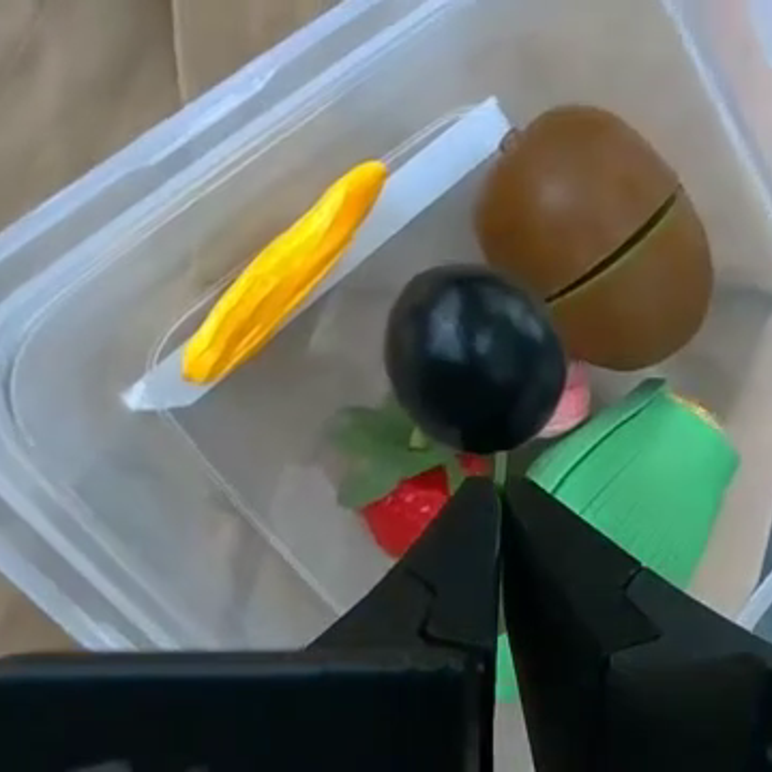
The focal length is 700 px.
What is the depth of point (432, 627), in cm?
6.1
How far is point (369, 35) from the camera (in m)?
0.11
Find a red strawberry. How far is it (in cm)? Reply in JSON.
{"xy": [410, 511], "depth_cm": 16.2}
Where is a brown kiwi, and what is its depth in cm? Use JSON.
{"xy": [592, 206], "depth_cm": 15.7}
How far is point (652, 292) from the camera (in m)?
0.17
